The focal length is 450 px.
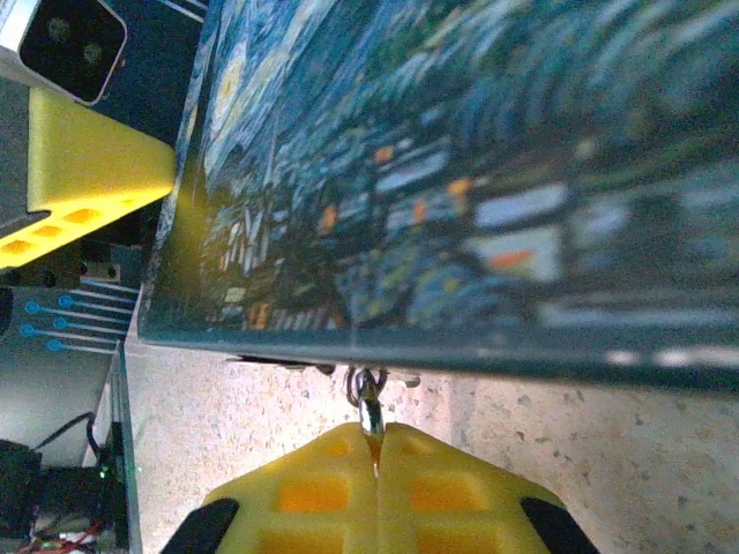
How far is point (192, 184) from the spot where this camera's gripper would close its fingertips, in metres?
0.08

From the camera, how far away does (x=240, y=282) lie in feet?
0.26

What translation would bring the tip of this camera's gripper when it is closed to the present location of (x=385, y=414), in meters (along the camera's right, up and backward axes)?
(0.003, -0.010, -0.058)

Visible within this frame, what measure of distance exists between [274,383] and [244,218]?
0.15 metres

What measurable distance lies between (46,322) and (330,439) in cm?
77.3

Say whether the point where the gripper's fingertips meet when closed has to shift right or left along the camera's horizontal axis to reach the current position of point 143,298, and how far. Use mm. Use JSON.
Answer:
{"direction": "left", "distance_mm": 68}

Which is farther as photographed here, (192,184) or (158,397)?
(158,397)

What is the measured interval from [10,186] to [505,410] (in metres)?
0.14

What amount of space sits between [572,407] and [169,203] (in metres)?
0.12

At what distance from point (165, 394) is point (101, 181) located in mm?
322

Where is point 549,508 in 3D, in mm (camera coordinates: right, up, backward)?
(24, -31, -61)

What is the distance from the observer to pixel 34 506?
42.3 centimetres

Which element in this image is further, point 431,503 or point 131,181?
point 131,181

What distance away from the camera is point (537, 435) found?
0.344ft

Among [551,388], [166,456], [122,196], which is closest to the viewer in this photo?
[551,388]

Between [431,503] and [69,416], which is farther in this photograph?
[69,416]

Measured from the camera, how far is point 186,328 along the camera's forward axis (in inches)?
3.73

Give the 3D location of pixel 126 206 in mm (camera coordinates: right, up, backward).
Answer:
(-75, 23, -138)

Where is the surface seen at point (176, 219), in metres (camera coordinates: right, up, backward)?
(-0.054, 0.017, -0.125)

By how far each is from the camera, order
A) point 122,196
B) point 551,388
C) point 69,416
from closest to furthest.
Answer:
point 551,388
point 122,196
point 69,416

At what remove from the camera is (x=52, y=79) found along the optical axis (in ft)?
0.62

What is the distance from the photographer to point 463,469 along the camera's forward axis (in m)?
0.07

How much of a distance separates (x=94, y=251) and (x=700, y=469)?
0.25 m

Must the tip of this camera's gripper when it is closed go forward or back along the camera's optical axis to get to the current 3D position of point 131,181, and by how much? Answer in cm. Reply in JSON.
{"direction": "forward", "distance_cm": 3.9}

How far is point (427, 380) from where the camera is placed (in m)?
0.14

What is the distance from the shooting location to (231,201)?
93 mm

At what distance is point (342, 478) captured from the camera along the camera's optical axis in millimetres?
71
